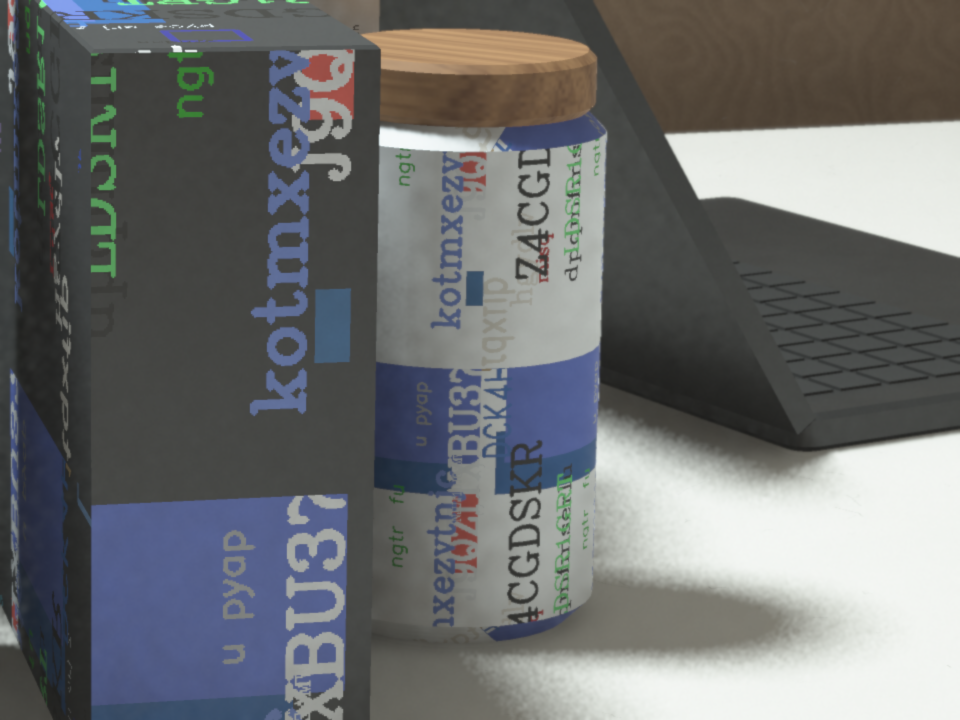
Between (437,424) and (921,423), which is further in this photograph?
(921,423)

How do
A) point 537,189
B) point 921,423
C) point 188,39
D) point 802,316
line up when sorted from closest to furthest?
point 188,39, point 537,189, point 921,423, point 802,316

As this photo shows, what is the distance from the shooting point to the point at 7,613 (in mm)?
912

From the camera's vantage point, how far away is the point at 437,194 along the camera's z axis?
34.36 inches

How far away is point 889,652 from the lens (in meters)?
0.91

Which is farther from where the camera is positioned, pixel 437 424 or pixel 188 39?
pixel 437 424

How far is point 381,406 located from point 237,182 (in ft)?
0.46

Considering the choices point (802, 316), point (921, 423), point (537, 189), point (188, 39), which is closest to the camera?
point (188, 39)

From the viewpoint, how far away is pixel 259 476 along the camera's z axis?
2.548 feet

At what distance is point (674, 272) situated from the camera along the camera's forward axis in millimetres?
1079

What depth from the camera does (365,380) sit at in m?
0.78

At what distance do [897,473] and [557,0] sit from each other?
6.98 inches

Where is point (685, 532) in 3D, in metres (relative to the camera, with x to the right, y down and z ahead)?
(0.056, 0.047, 1.008)

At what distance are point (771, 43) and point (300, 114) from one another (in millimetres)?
1019

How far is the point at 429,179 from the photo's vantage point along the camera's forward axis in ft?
2.86

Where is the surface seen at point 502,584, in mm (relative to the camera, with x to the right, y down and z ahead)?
(5, 55, 896)

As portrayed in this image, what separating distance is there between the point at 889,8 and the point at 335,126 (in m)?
1.05

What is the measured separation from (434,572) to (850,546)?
0.501 ft

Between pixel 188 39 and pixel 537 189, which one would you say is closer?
pixel 188 39

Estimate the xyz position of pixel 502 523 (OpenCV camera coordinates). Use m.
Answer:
(0.005, 0.040, 0.893)

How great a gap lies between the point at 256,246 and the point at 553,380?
14.5 cm

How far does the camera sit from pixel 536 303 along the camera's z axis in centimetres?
88.4

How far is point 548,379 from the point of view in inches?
35.07
